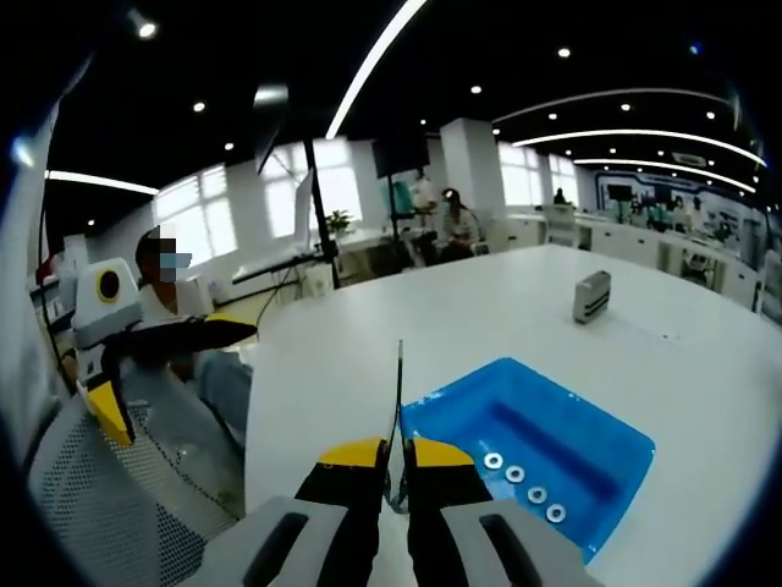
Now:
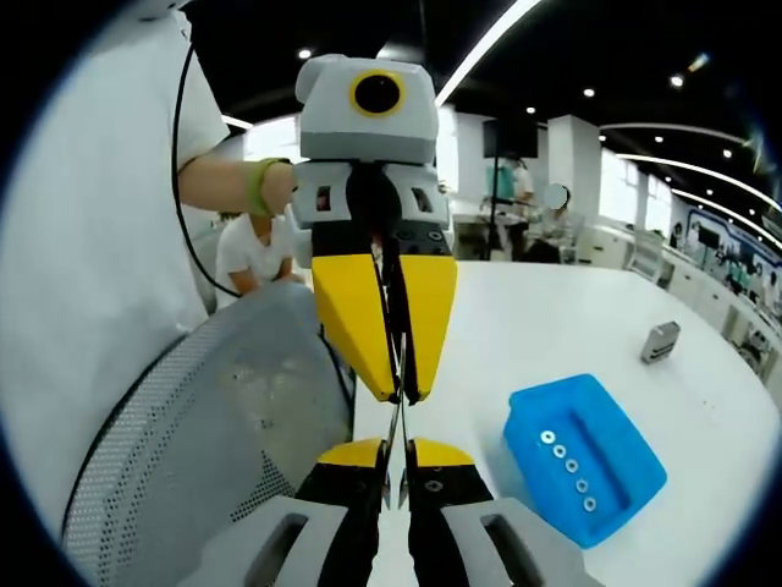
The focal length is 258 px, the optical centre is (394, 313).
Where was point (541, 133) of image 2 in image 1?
[432, 142]
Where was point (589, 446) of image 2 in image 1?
[535, 441]
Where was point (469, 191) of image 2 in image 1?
[373, 215]
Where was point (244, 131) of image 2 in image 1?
[153, 197]
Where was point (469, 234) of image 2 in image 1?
[382, 257]
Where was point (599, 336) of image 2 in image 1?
[519, 314]
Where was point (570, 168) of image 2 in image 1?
[467, 168]
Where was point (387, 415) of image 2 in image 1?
[278, 464]
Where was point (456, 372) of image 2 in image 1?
[350, 400]
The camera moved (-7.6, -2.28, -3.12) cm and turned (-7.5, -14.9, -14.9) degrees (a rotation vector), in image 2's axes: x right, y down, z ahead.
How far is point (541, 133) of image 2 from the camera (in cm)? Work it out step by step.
Same point in image 1: (432, 142)
Lens distortion: too large to triangulate
Estimated depth: about 326.5 cm
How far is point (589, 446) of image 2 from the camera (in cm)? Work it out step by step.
Same point in image 1: (535, 441)
Lens distortion: too large to triangulate
Estimated depth: about 19.2 cm
